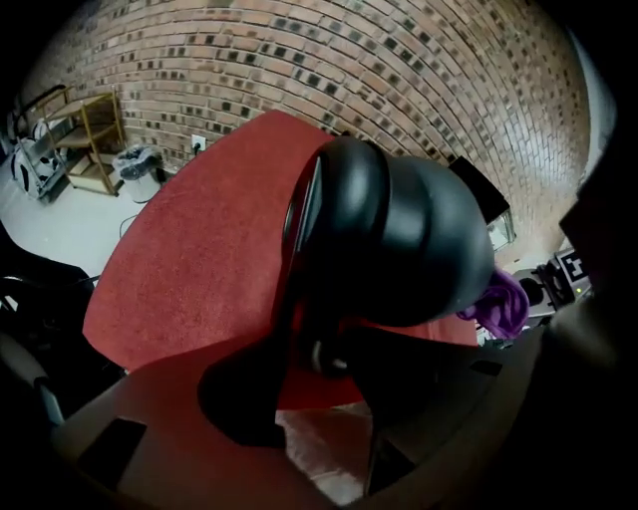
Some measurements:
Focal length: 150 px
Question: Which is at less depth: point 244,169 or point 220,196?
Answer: Between point 220,196 and point 244,169, the nearer to the camera turns out to be point 220,196.

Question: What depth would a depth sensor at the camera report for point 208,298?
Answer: The distance between the lens and point 208,298 is 98 mm.

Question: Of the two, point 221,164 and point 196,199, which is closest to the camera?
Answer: Checking point 221,164 against point 196,199, the one with less depth is point 196,199.

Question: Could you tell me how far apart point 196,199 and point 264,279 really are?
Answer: From point 196,199 to point 264,279 it is 111 mm.

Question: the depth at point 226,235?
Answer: Point 226,235 appears at a camera distance of 129 mm.

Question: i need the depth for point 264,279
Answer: Relative to the camera, point 264,279 sits at a depth of 127 mm.

